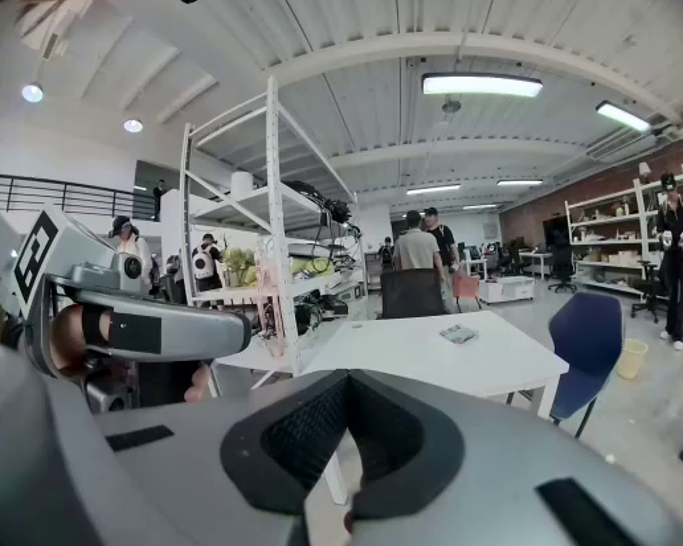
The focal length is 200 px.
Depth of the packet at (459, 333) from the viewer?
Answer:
About 71.1 centimetres
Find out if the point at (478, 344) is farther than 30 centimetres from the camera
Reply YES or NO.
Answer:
YES
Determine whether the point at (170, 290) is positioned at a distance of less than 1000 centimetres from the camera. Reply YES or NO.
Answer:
YES
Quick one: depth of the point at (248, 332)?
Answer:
About 11.0 centimetres
